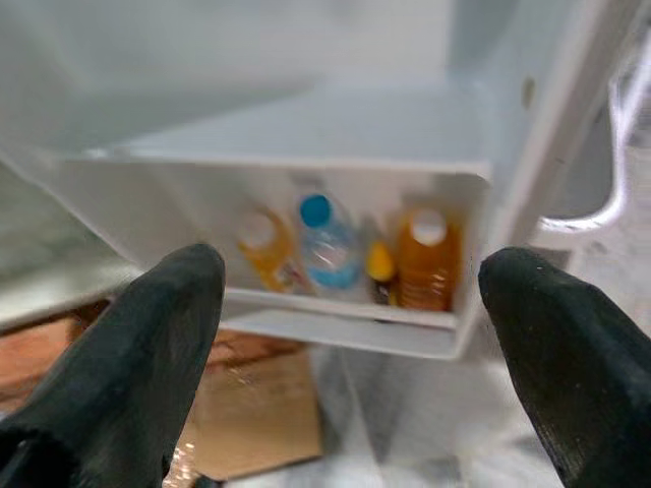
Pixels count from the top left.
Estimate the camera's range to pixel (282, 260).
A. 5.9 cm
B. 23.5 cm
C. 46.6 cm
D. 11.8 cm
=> C
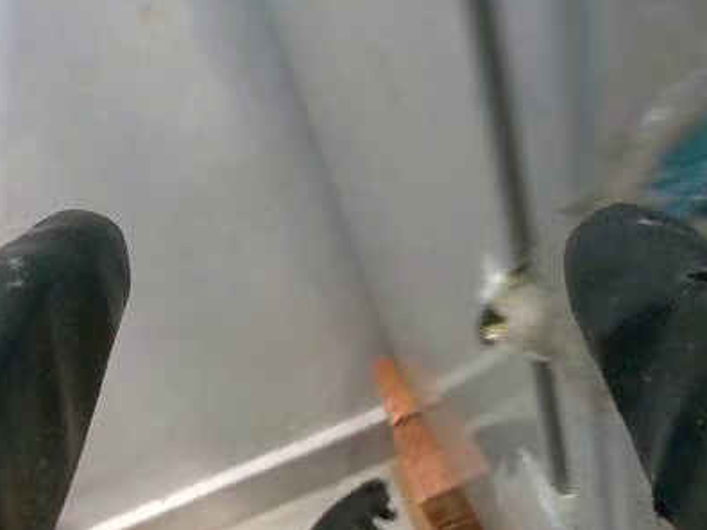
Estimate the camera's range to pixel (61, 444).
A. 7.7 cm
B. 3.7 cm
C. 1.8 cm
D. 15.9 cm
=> A
